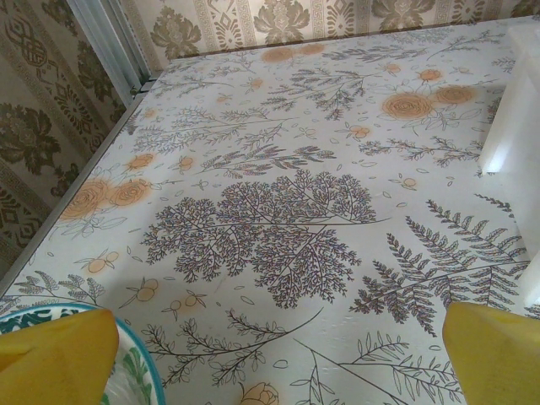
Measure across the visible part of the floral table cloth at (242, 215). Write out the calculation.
Actual span ≈ 31.4 cm
Endpoints: (59, 220), (511, 210)
Apparent span = √((511 − 59)² + (220 − 210)²) = 452 px
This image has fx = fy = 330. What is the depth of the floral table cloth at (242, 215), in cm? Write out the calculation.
Depth = focal length × actual span / apparent span = 330 × 31.4 / 452 = 22.9 cm
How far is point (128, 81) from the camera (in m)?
0.44
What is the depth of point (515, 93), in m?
0.17
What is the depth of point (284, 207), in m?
0.22
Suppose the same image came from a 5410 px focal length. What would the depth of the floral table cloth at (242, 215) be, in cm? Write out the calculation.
Depth = focal length × actual span / apparent span = 5410 × 31.4 / 452 = 375.8 cm
